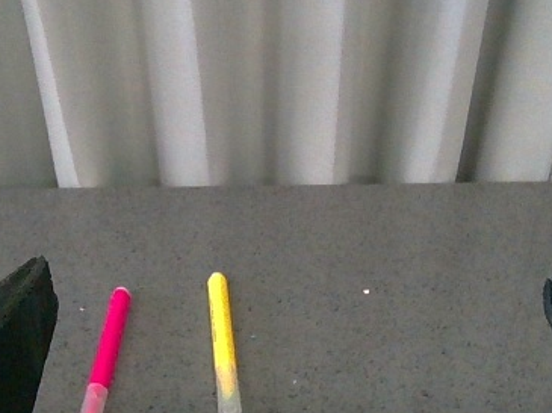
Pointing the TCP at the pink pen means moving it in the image down.
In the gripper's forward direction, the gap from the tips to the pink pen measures 19.5 cm.
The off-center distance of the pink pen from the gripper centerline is 11.0 cm to the left.
